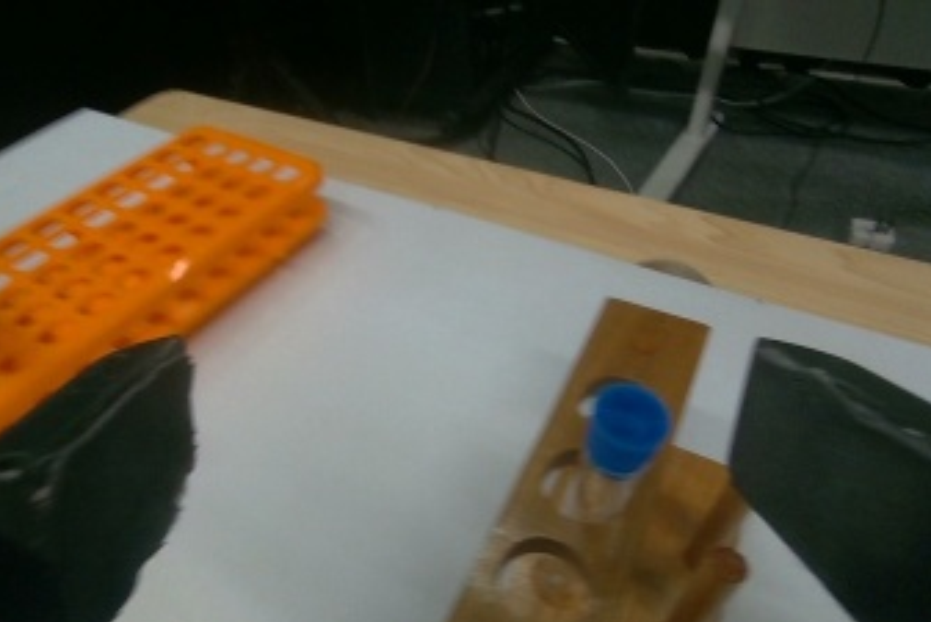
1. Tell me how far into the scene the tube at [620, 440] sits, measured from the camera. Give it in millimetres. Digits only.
125
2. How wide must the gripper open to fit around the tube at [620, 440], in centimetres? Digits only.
1.3
